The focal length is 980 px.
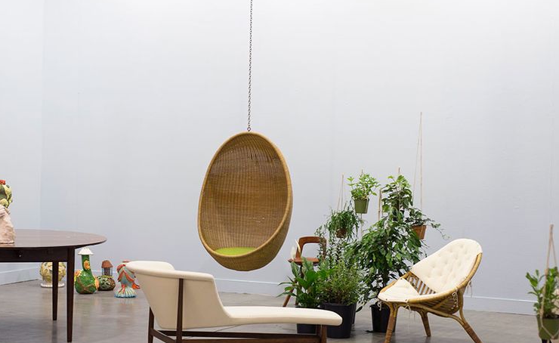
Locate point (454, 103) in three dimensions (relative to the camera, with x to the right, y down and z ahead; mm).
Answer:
(1657, -648, 9299)

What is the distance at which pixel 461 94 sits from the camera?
927 centimetres

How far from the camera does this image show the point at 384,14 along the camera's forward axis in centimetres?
961

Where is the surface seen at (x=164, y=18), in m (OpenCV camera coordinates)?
(-1.24, -1.64, 10.59)

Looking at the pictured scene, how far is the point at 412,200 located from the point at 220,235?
1771 millimetres

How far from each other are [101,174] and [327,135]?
8.75 ft

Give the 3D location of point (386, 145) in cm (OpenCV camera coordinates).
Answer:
(104, -25, 958)

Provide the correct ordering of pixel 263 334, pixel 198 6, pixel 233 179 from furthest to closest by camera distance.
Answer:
pixel 198 6, pixel 233 179, pixel 263 334

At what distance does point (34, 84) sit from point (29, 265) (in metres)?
2.01

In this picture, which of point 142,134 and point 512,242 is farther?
point 142,134

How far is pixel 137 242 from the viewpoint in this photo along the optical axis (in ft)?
35.1

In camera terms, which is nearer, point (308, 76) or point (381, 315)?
point (381, 315)

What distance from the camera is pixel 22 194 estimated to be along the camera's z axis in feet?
35.6

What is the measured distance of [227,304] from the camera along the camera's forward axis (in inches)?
368

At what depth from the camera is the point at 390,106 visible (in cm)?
956

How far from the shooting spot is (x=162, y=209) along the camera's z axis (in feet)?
34.7

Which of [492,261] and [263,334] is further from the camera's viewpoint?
[492,261]

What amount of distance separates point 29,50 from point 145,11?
139 centimetres

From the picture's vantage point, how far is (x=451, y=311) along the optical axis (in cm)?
733

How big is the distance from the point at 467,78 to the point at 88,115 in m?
4.23

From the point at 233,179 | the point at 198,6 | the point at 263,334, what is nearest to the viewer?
the point at 263,334

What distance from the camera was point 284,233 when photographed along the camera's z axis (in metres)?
7.83

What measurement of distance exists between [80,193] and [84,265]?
1098 millimetres
